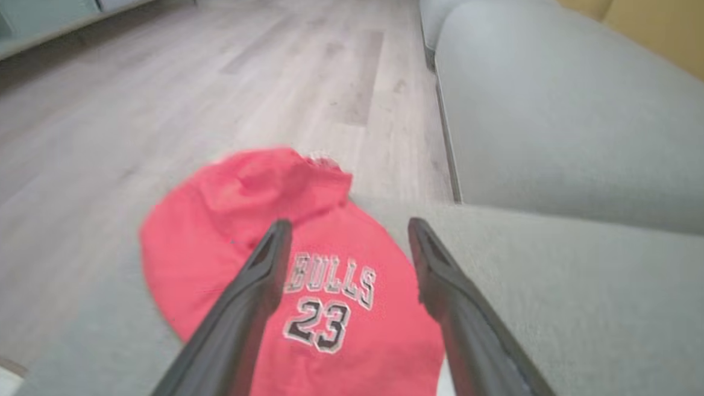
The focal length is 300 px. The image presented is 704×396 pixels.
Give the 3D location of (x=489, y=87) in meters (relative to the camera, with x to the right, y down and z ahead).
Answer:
(0.299, -0.241, 0.644)

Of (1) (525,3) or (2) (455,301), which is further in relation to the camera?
(1) (525,3)

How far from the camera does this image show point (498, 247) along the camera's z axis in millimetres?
253

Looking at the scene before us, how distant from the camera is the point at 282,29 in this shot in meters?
1.885

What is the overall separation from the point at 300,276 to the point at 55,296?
2.354ft

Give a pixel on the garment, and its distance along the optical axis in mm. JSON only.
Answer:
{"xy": [324, 287], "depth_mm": 194}

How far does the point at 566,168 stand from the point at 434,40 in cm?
118.8

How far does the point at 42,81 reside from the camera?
1.249 meters

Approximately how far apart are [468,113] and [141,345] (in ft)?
2.398

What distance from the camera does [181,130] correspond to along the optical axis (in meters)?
1.013

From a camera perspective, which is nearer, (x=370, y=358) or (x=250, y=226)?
(x=370, y=358)

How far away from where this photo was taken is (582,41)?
728mm

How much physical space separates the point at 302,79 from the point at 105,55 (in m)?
1.073

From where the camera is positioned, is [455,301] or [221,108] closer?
[455,301]

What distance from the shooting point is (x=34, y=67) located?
135.5 cm

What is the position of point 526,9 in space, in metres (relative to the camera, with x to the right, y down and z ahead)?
(0.577, -0.625, 0.963)

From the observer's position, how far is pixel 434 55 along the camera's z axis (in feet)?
4.673

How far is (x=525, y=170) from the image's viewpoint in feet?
1.489
